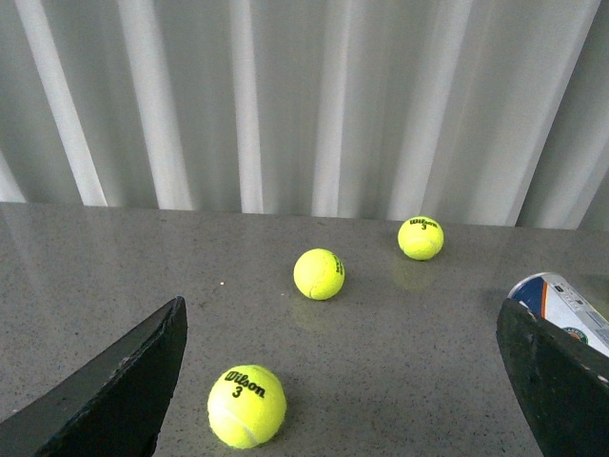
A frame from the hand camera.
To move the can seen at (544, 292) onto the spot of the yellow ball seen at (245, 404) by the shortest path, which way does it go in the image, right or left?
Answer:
left
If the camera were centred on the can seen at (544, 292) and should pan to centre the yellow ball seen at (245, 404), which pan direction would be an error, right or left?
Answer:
right
